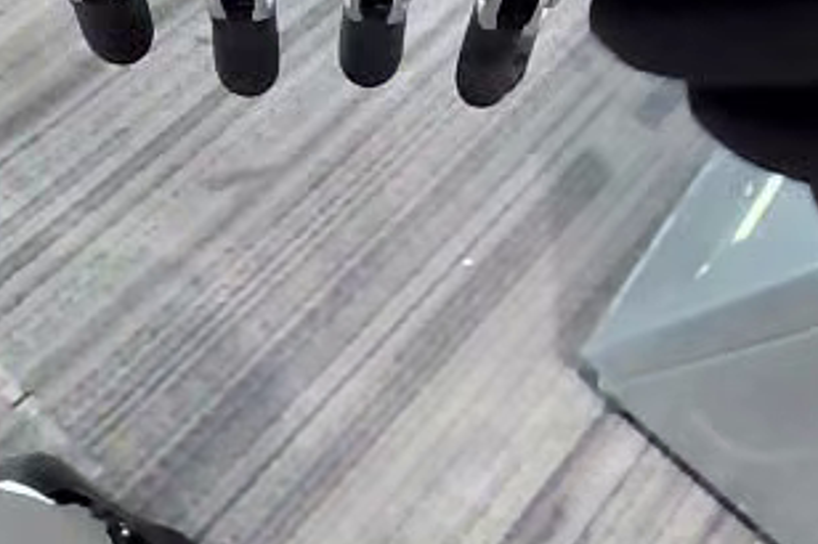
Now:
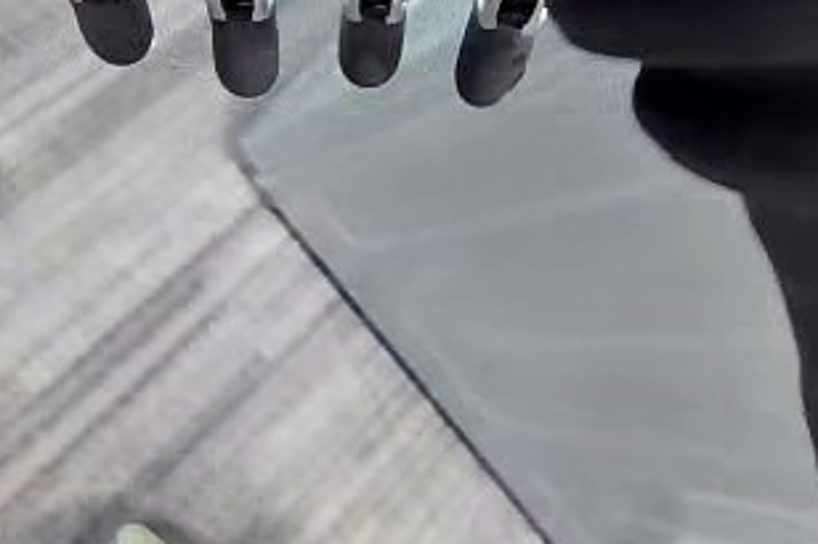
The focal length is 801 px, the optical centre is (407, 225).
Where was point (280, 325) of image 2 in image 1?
out of view
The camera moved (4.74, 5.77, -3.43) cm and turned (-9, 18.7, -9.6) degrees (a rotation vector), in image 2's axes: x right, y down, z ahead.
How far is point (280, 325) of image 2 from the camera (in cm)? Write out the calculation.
In image 1: out of view, so can't triangulate
Estimated depth ≈ 61.4 cm
